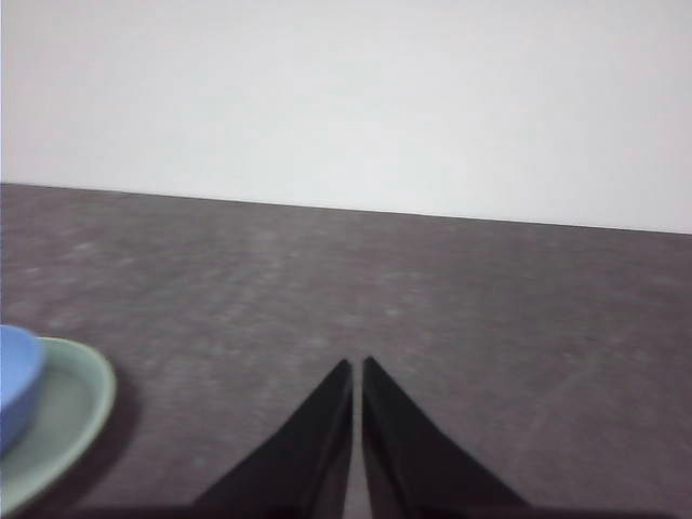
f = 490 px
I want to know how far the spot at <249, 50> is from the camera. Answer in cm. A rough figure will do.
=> Approx. 69 centimetres.
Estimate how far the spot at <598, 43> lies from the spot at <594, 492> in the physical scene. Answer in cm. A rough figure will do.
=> Approx. 55 centimetres.
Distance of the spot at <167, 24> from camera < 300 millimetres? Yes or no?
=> No.
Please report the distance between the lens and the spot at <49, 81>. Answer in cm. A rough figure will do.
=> Approx. 75 centimetres.
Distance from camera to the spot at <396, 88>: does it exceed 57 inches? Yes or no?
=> No.
